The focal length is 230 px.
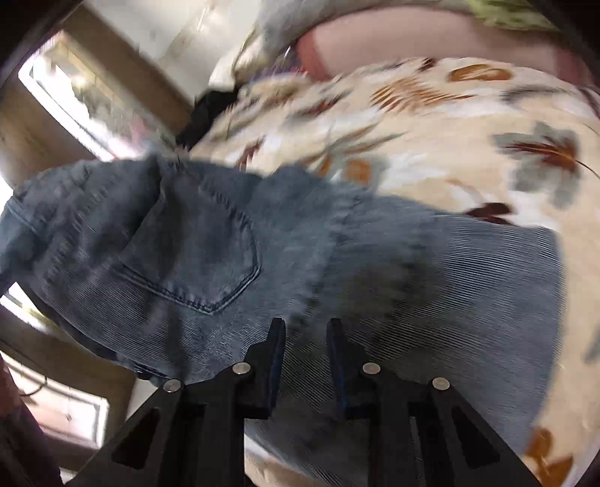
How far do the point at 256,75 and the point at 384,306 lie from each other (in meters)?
0.827

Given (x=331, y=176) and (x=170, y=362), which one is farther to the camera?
(x=331, y=176)

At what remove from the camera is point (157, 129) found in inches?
36.02

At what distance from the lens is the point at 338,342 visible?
0.096m

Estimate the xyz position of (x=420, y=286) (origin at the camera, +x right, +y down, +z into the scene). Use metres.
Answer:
(0.065, 0.012, 0.117)

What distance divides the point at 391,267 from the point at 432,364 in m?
0.062

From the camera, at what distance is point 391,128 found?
8.95 inches

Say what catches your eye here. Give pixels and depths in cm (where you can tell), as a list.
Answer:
- glazed door (86, 97)
- back pocket (199, 259)
- blue denim pants (233, 262): 19.3 cm
- leaf-patterned blanket (431, 124): 19.8 cm

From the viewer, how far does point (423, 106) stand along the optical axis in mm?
220

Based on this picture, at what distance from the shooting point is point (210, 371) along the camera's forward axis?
0.535ft

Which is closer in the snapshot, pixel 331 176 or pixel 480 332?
pixel 480 332

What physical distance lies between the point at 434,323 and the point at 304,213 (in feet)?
0.431

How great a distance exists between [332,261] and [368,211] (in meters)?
0.046

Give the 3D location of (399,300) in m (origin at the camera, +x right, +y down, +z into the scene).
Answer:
(0.053, 0.020, 0.119)

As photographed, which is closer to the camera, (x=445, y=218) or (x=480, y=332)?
(x=480, y=332)

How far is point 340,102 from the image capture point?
325 mm

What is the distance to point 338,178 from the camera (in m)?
0.227

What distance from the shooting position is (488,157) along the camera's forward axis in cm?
14.4
